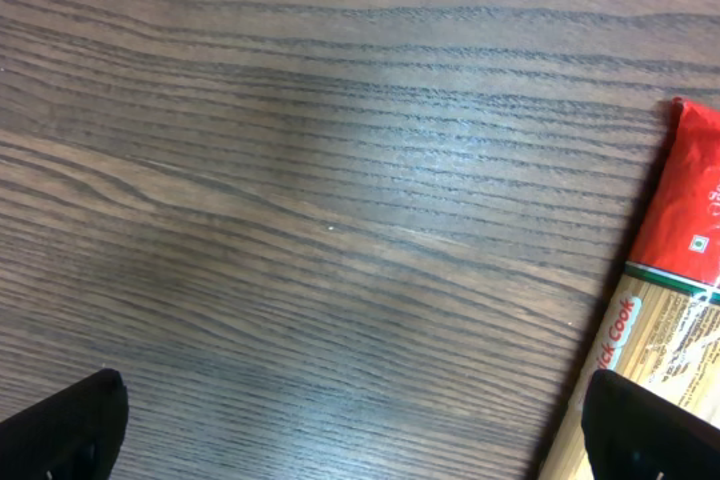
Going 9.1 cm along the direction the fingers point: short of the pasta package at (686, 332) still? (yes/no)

No

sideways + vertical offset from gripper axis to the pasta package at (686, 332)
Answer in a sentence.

Go 13.0 cm to the right and 3.1 cm down.

